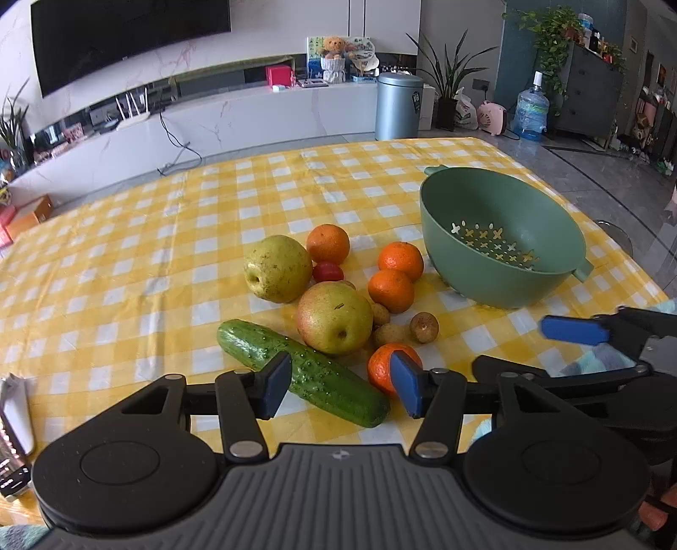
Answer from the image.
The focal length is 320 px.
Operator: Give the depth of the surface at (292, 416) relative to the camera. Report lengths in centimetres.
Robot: Roughly 23.3 cm.
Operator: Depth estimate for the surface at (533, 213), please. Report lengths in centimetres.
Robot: Roughly 35.4 cm.
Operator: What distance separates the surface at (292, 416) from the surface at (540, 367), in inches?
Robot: Roughly 9.4 in.
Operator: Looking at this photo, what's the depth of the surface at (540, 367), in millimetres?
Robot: Roughly 259 mm.
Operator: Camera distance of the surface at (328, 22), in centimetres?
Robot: Roughly 141.2 cm.
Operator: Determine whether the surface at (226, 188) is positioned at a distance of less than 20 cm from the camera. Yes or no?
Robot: No.
